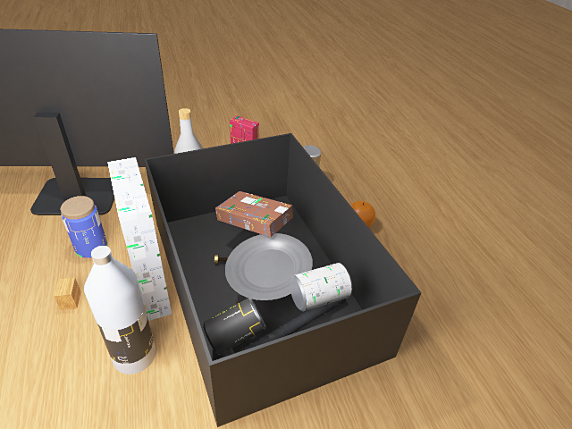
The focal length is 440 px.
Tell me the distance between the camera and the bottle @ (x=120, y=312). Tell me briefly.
The bottle @ (x=120, y=312) sits about 75.9 cm away.

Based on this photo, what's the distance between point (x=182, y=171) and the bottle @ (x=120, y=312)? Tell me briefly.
47.7 cm

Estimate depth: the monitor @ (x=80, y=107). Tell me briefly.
Approximately 110.9 cm.

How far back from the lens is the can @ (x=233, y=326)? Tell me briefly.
I'd estimate 85.7 cm.

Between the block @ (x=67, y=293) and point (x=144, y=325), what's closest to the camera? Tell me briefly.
Going with point (x=144, y=325).

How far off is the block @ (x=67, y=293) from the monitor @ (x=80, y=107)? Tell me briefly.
approx 47.1 cm

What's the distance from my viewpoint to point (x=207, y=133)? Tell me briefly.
Somewhere near 160.6 cm.

